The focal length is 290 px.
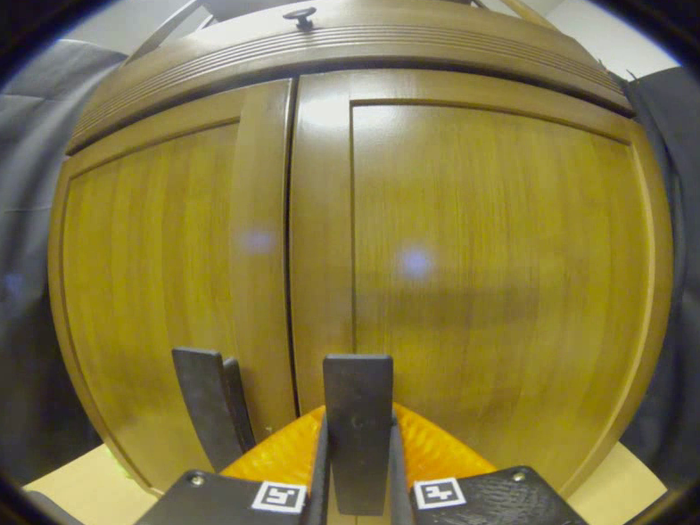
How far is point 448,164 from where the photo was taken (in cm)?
14.4

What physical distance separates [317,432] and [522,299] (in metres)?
0.134

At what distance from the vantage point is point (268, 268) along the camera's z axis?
15.3 cm

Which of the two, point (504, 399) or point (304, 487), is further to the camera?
point (504, 399)

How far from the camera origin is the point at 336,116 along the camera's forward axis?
0.484 ft

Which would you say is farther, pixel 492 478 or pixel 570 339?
pixel 570 339

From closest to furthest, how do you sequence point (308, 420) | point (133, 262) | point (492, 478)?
point (492, 478) → point (308, 420) → point (133, 262)

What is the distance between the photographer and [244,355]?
0.153 metres

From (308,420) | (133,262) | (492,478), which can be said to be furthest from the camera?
(133,262)

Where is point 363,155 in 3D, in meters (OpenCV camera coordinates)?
(0.007, -0.067, 0.148)

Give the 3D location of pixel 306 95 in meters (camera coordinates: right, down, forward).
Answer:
(-0.027, -0.119, 0.149)

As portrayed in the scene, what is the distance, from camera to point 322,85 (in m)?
0.148

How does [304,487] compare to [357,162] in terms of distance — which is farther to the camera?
[357,162]

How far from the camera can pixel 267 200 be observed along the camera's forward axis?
15.2 centimetres

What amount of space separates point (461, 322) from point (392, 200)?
84 mm

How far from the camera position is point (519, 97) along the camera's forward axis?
135mm

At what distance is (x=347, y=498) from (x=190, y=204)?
22.1cm

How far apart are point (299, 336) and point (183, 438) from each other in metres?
0.163

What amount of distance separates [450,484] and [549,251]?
0.479 feet

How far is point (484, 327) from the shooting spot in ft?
0.469

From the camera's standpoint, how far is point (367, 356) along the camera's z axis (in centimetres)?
11.5

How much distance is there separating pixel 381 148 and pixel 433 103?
0.165 feet

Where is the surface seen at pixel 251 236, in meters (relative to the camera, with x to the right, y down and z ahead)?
(-0.055, -0.017, 0.153)
